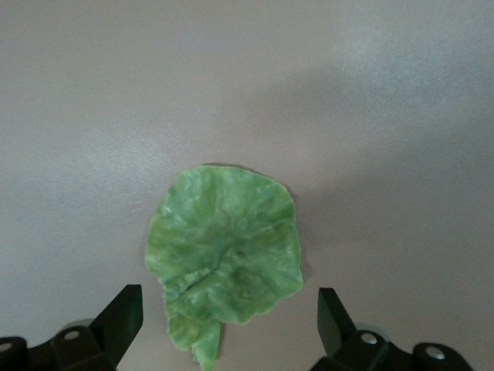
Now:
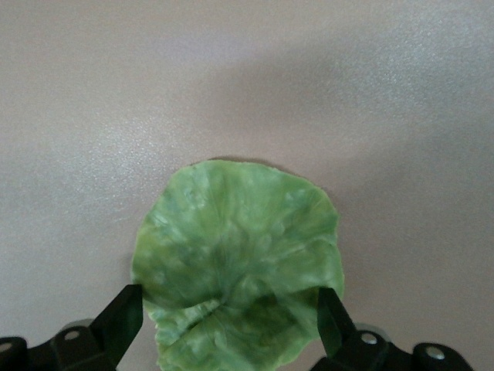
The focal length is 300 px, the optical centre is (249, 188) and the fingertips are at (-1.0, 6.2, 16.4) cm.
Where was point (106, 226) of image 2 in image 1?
[128, 215]
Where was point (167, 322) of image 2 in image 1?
[172, 285]
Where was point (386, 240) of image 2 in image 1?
[332, 222]
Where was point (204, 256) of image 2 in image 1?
[199, 235]
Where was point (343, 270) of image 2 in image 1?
[300, 245]
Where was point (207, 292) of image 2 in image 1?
[202, 261]
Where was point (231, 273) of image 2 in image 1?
[219, 246]
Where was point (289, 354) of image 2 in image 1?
[264, 306]
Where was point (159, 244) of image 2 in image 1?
[166, 228]
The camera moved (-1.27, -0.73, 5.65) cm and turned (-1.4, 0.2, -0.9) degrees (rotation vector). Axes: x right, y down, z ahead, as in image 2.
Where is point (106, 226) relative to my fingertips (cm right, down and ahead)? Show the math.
Match in image 1: (128, 215)
Lens distortion: small
With the camera's turn undone = (128, 215) rotated by (1.4, -0.2, 0.9) degrees = (127, 206)
Parallax in x = 127 - 106 = 21 px
Pixels from centre = 127 - 249 = -122 px
Depth = (focal length * move right - pixels from centre * move ahead) / parallax = (300 * (-1.27) - (-122) * 5.65) / 21 = (-381 - (-689.3)) / 21 = 308.3 / 21 = 14.7 cm
Right of the camera = (x - centre x) * depth / focal length = (106 - 249) * 14.7 / 300 = -7.0 cm
Down from the camera = (y - centre y) * depth / focal length = (226 - 188) * 14.7 / 300 = 1.9 cm
From the fingertips = (right, down, depth) - fingertips = (-7.0, 1.9, 14.7) - (-1.0, 6.2, 16.4) = (-6.0, -4.3, -1.7) cm
Is that point where the fingertips would close? no
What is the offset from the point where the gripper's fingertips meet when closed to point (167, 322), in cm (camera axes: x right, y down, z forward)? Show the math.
Match in image 1: (172, 285)
Lens distortion: small
With the camera's turn undone = (172, 285) rotated by (1.4, -0.2, 0.9) degrees = (170, 276)
Parallax in y = 276 - 322 = -46 px
Pixels from centre = 276 - 188 = 88 px
Depth = (focal length * move down - pixels from centre * move ahead) / parallax = (300 * (-0.73) - 88 * 5.65) / (-46) = (-219 - 497.2) / (-46) = -716.2 / (-46) = 15.6 cm
Right of the camera = (x - centre x) * depth / focal length = (167 - 249) * 15.6 / 300 = -4.3 cm
Down from the camera = (y - centre y) * depth / focal length = (322 - 188) * 15.6 / 300 = 7.0 cm
From the fingertips = (right, down, depth) - fingertips = (-4.3, 7.0, 15.6) - (-1.0, 6.2, 16.4) = (-3.3, 0.8, -0.8) cm
Is that point where the fingertips would close? maybe
